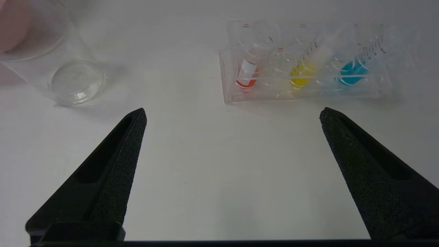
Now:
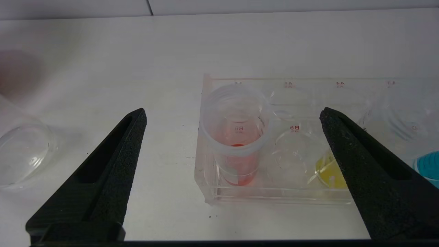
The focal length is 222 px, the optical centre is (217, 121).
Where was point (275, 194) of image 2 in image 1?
[266, 97]
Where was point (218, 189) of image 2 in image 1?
[231, 96]
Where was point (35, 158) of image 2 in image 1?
[92, 85]
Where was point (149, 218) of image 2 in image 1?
[190, 115]
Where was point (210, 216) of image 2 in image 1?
[228, 112]
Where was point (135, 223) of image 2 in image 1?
[181, 119]
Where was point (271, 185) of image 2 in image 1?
[263, 91]
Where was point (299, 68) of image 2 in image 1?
[275, 17]
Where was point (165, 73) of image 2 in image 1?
[178, 20]
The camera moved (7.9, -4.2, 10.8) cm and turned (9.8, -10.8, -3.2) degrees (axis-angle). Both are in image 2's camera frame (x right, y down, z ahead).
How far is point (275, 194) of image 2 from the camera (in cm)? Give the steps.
Same point in image 1: (266, 97)
Lens distortion: small
Corrected for the turn = (266, 97) rotated by (-9.8, 10.8, 3.2) degrees = (313, 139)
Shift in y = 139 - 194 = -55 px
Pixels from centre = 139 - 121 = 18 px
Depth = (focal length * move down - pixels from centre * move ahead) / shift = (222 * (-4.2) - 18 * 10.8) / (-55) = (-932.4 - 194.4) / (-55) = -1126.8 / (-55) = 20.5 cm
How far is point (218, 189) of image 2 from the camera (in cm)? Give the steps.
Same point in image 1: (231, 96)
Lens distortion: small
Corrected for the turn = (231, 96) rotated by (-9.8, 10.8, 3.2) degrees = (274, 136)
Shift in x = 274 - 218 = 56 px
Pixels from centre = 274 - 217 = 57 px
Depth = (focal length * move right - pixels from centre * move ahead) / shift = (222 * 7.9 - 57 * 10.8) / 56 = (1753.8 - 615.6) / 56 = 1138.2 / 56 = 20.3 cm
